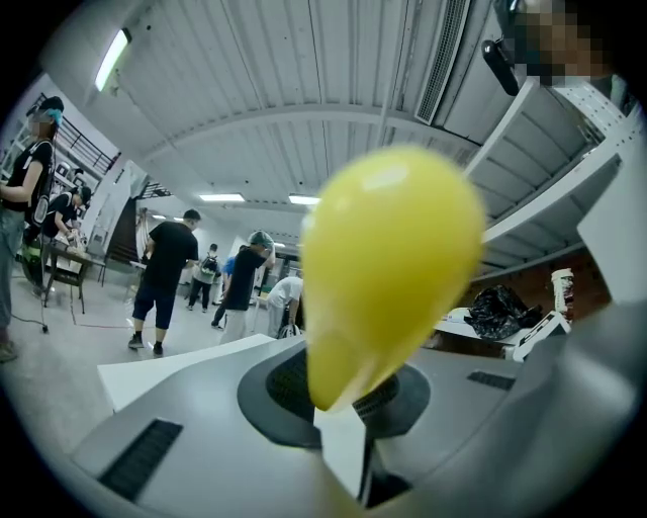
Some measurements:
[request] What is the distance between the camera and the surface at x=222, y=178?
a. 2.67 m b. 5.52 m
[reply] a
[request] How far does the surface at x=246, y=265 lie from the point of view of this shot?
a. 7.57 m b. 4.36 m c. 2.52 m d. 1.45 m
[reply] d
[request] I need the actual distance from the surface at x=241, y=265 to the surface at x=246, y=265, not the on-screen one.
a. 0.05 m b. 0.12 m
[reply] a
[request] Distance to the surface at x=246, y=184 exceeds distance to the surface at x=241, y=265 by how much?
a. 2.98 m b. 13.63 m c. 6.37 m d. 1.39 m
[reply] d
[request] How far does the camera sit from the surface at x=345, y=143?
a. 1.69 m b. 2.81 m
[reply] a
